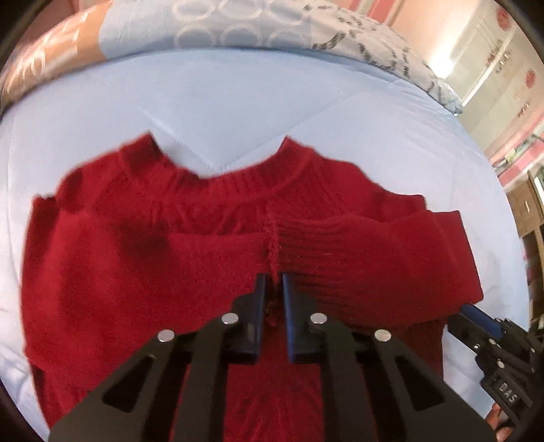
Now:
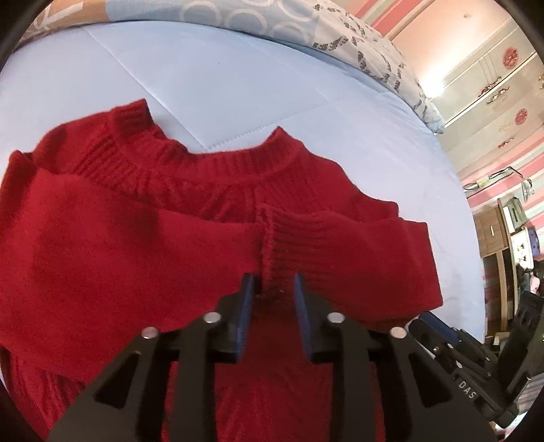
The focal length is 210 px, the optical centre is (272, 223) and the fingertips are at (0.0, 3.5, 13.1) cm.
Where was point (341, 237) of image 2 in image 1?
[362, 241]
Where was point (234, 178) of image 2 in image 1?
[245, 196]
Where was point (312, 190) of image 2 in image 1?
[329, 196]
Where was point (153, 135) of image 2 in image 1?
[163, 166]
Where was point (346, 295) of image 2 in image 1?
[369, 298]
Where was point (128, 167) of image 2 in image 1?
[141, 200]
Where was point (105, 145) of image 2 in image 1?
[118, 182]
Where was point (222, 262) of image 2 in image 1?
[230, 274]
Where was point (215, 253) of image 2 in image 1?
[223, 266]
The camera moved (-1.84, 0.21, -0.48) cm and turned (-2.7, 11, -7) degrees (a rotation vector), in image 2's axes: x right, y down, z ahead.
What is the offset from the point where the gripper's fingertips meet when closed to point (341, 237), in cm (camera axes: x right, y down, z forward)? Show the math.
Match in image 1: (362, 241)
Lens distortion: too large to triangulate
Estimated depth ≈ 15.6 cm
Right of the camera ≈ 5.4 cm
Down from the camera ≈ 1.1 cm
Offset = (right, down, depth) - fingertips = (5.4, 1.1, 15.6) - (0.0, 3.5, 13.1) = (5.4, -2.4, 2.5) cm
Between the fingers? no
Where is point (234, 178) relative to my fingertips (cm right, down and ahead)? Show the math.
Match in image 1: (245, 196)
Lens distortion: small
Corrected for the turn = (245, 196) rotated by (2.7, -11, 7) degrees = (207, 179)
Parallax in x = 207 - 234 = -27 px
Pixels from centre = 207 - 272 = -65 px
Depth = (focal length · move right - pixels from centre · move ahead) / parallax = (210 · (-1.84) - (-65) · (-0.48)) / (-27) = (-386.4 - 31.2) / (-27) = -417.6 / (-27) = 15.5 cm
Right of the camera ≈ -2.9 cm
Down from the camera ≈ -3.4 cm
Offset = (right, down, depth) - fingertips = (-2.9, -3.4, 15.5) - (0.0, 3.5, 13.1) = (-2.9, -6.9, 2.4) cm
Between the fingers? no
